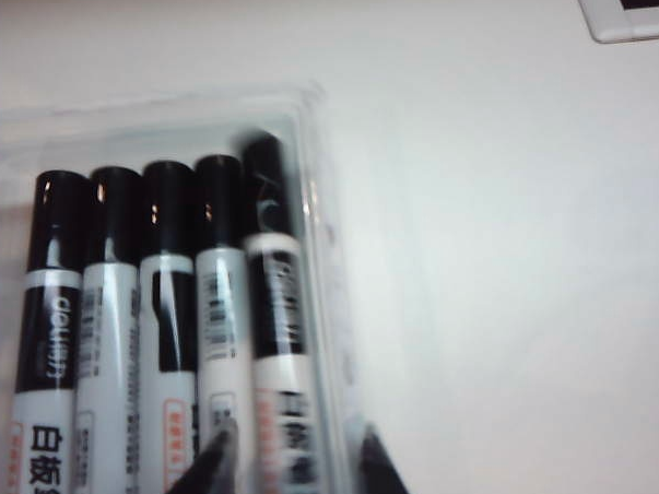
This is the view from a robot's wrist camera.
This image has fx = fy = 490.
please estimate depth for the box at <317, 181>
Roughly 0.165m from the viewpoint.
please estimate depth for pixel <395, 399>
Roughly 0.141m from the viewpoint.
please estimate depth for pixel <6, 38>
Roughly 0.191m from the viewpoint.
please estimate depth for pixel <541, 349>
Roughly 0.144m from the viewpoint.
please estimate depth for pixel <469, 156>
Roughly 0.166m from the viewpoint.
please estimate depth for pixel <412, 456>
Roughly 0.135m from the viewpoint.
